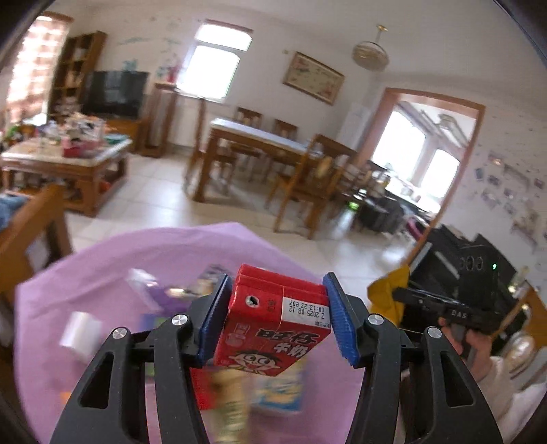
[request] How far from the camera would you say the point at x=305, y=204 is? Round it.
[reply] 253 cm
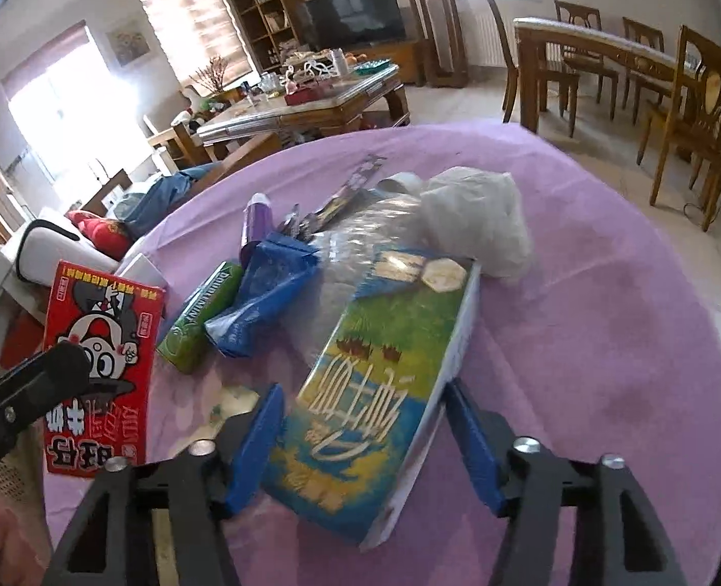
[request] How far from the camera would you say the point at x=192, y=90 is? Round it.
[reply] 251 cm
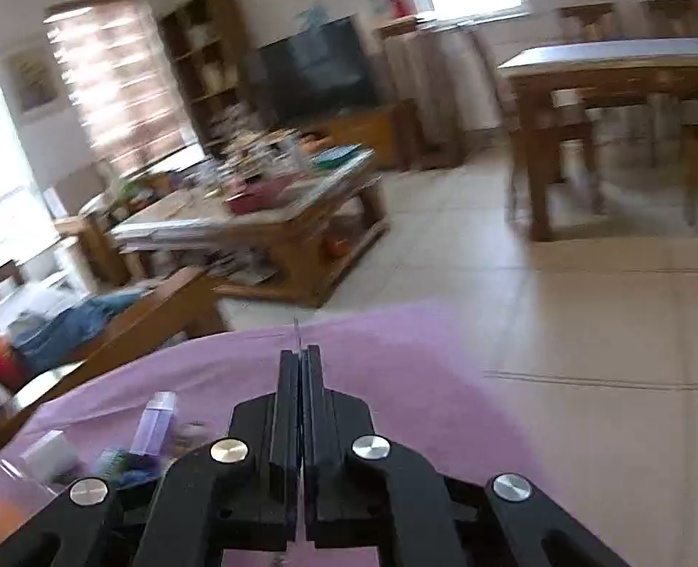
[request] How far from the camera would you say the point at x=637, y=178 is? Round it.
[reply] 201 cm
